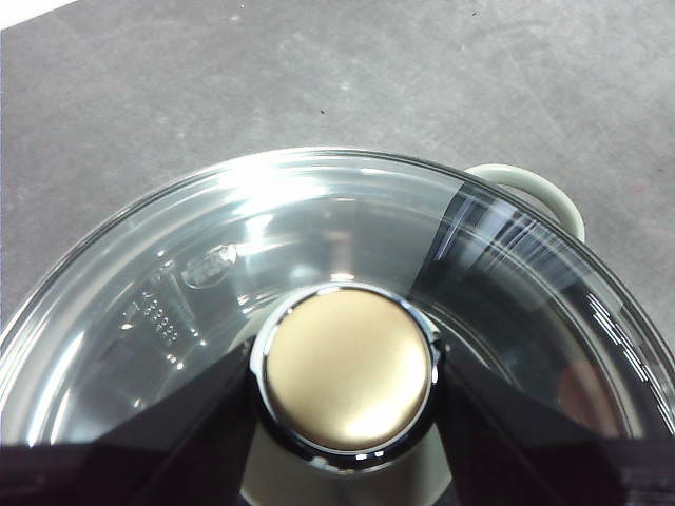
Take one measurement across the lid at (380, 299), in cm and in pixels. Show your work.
Actual size ≈ 22.8 cm
Edges: (30, 299), (632, 299)
Size in the image = 632 − 30 = 602 px
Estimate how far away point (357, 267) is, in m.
0.225
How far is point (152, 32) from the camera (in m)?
0.487
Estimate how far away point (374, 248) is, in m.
0.224
